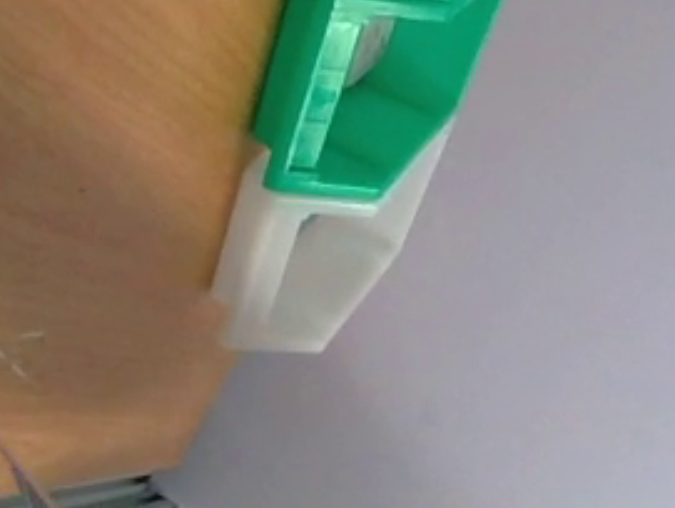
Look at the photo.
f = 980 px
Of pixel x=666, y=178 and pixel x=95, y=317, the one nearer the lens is pixel x=95, y=317.
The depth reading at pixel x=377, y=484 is 30.8 inches.
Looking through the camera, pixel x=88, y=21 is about 13.2 inches away.
